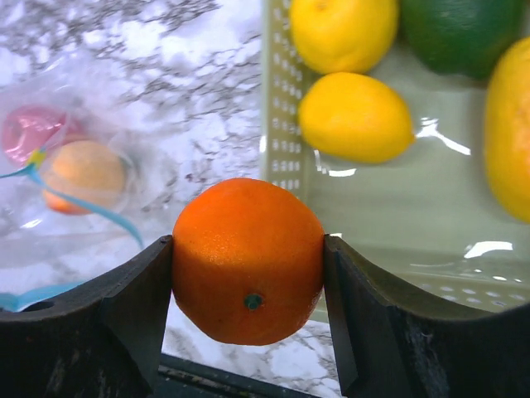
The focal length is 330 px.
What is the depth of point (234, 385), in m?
0.35
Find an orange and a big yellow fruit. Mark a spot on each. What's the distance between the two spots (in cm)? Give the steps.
Orange: at (249, 240), depth ≈ 11.9 cm
Big yellow fruit: at (339, 35), depth ≈ 20.8 cm
Difference across the image ≈ 13.2 cm
Depth difference = 20.8 − 11.9 = 8.9 cm
Total distance = √(difference across the image² + depth difference²) = √(13.2² + 8.9²) = 15.9 cm
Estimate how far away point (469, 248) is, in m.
0.25
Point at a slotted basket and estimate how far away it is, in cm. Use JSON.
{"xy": [420, 215], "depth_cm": 26.4}
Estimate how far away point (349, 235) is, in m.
0.29
